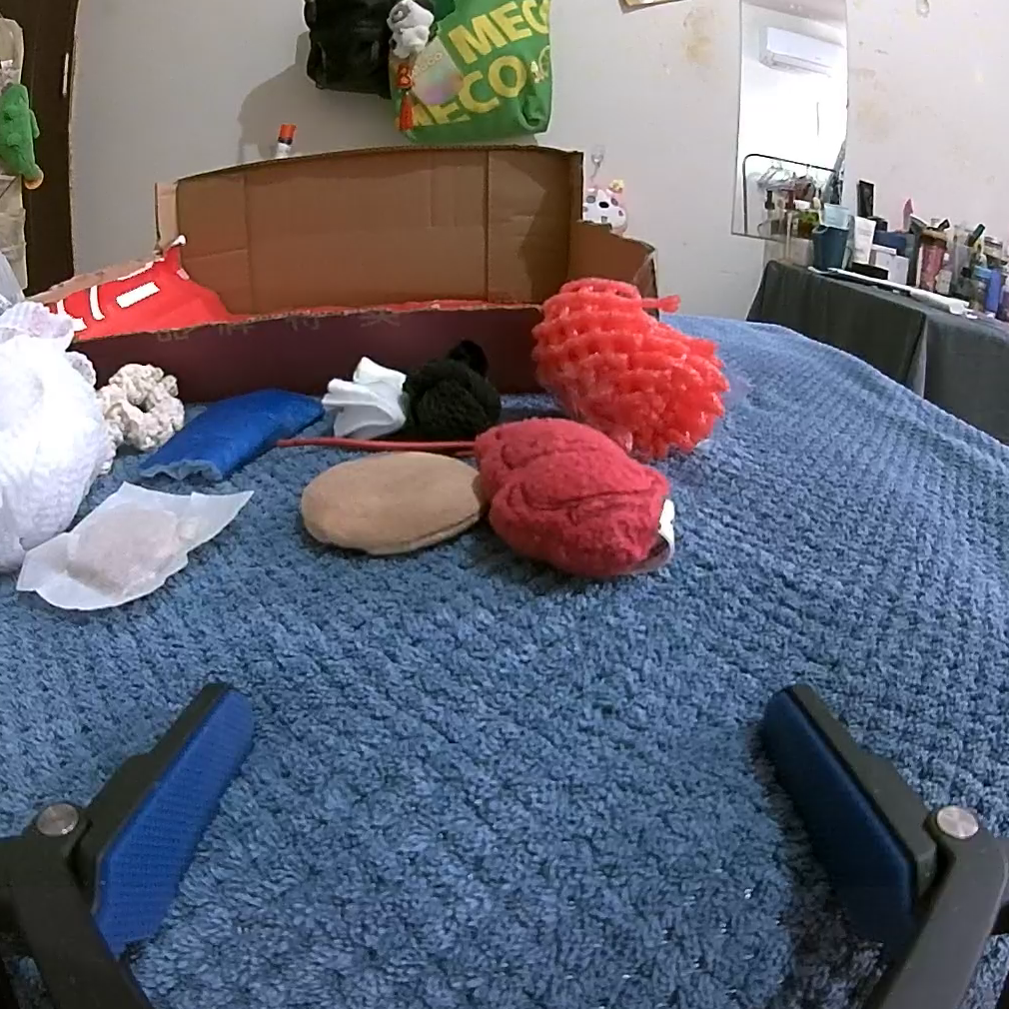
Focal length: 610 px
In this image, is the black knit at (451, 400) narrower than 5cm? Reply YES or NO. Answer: YES.
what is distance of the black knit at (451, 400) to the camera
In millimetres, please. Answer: Around 208mm.
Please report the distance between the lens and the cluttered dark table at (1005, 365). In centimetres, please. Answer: The camera is 71.5cm from the cluttered dark table at (1005, 365).
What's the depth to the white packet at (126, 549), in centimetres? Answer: About 14.3cm.
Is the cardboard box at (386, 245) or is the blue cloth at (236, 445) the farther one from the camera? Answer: The cardboard box is deeper.
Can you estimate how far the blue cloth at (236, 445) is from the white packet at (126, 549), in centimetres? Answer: About 7.4cm apart.
